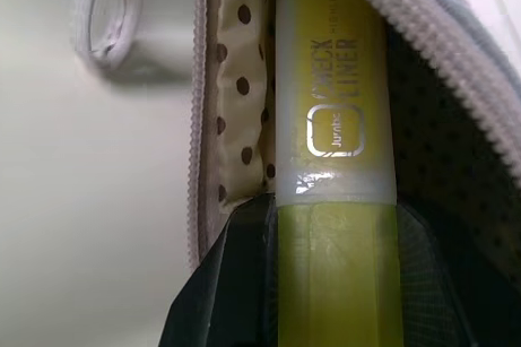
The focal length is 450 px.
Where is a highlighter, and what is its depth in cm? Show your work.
Position in the image: (335, 189)
Endpoints: (276, 158), (393, 156)
Size in the image = √((393 − 276)² + (158 − 156)²) = 117 px
True size ≈ 2.4 cm
Depth = focal length × true size / size in the image = 450 × 2.4 / 117 = 9.2 cm
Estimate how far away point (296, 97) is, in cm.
9.3
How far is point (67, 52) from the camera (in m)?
0.134
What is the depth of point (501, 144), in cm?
6.3
